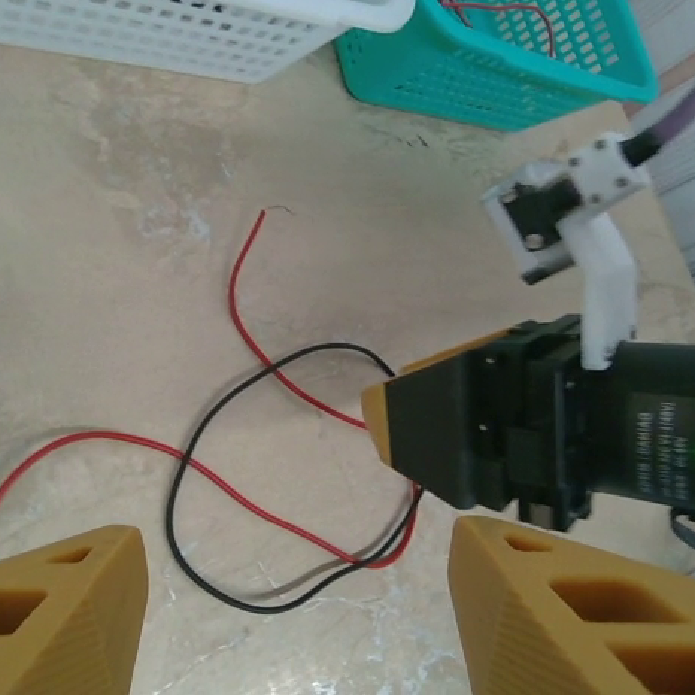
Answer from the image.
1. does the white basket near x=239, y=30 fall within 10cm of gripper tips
no
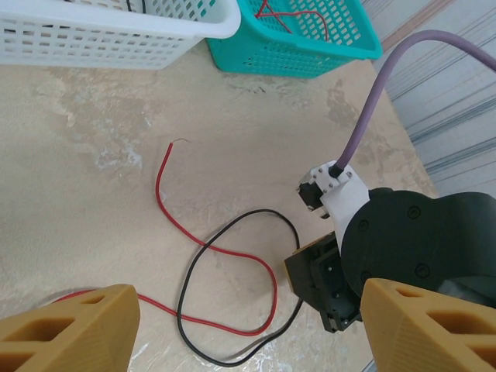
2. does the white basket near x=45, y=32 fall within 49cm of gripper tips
yes
